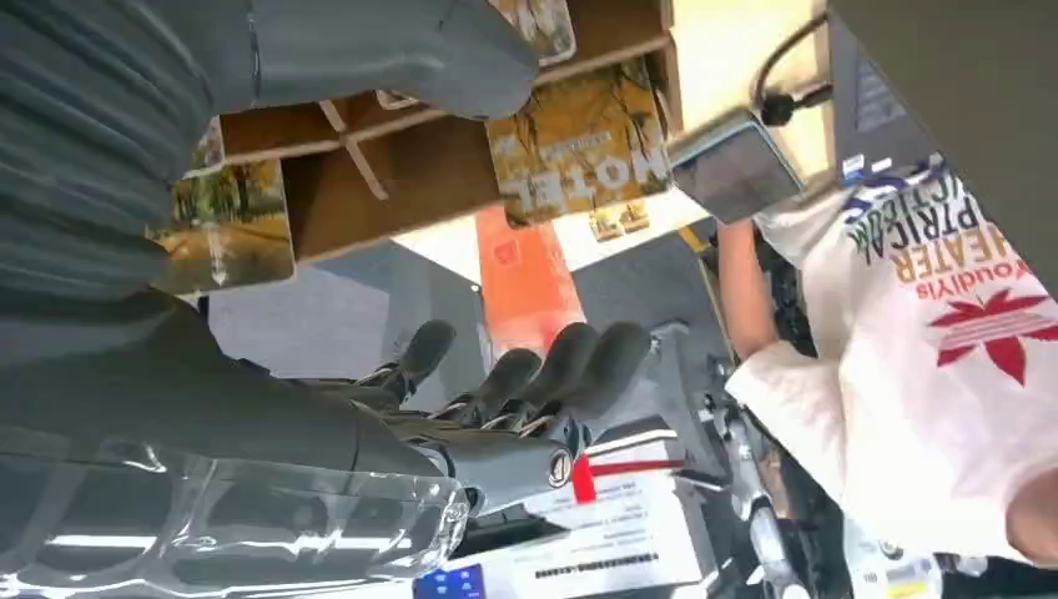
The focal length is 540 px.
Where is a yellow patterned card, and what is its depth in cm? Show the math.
Location: (578, 149)
Endpoints: (494, 164), (660, 123)
Size in pixels = √((660 − 494)² + (164 − 123)²) = 171 px
True size ≈ 5.6 cm
Depth = focal length × true size / size in pixels = 540 × 5.6 / 171 = 17.7 cm
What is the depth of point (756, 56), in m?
0.347
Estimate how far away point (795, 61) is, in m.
0.357
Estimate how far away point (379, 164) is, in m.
0.188
